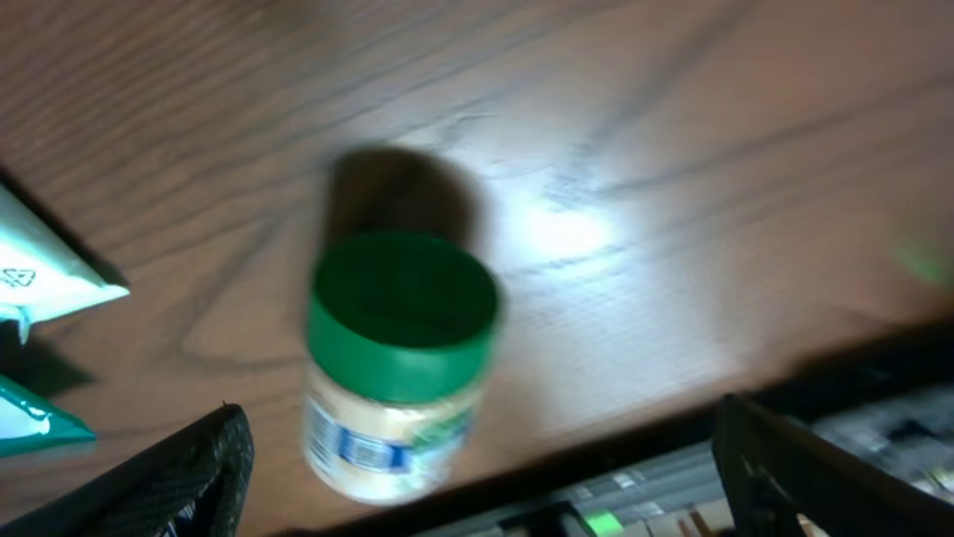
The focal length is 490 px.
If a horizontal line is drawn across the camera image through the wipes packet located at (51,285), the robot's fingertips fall below it.
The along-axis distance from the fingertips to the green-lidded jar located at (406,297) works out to 6cm.
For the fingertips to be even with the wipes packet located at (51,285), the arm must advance 9cm.
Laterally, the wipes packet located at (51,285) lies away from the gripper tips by 16cm to the left.
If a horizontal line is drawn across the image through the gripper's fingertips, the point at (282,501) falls below it.
